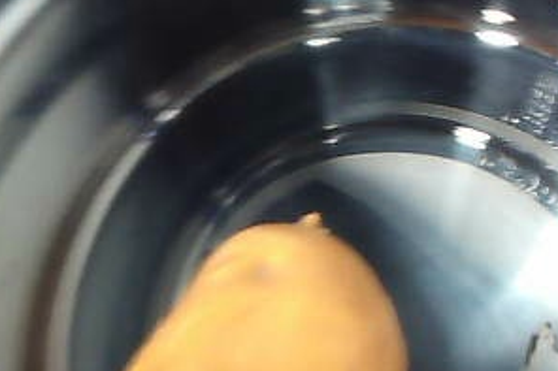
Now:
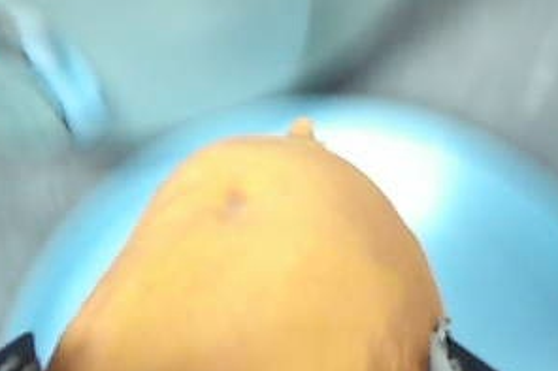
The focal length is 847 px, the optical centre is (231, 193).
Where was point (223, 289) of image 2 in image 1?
moved
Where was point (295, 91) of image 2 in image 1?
out of view
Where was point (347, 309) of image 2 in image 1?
moved
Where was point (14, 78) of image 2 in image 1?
out of view
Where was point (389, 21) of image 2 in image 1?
out of view
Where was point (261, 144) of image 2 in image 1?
moved
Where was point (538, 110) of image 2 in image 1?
out of view
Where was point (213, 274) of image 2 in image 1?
moved
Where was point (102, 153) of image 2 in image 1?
out of view
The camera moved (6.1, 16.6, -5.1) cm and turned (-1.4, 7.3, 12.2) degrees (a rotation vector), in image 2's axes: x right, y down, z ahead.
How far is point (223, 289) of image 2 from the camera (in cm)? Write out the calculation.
Match in image 1: it moved, so can't triangulate
Depth by eye ≈ 11.5 cm
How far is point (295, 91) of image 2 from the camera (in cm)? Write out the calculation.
Match in image 1: out of view, so can't triangulate
Depth by eye ≈ 27.9 cm
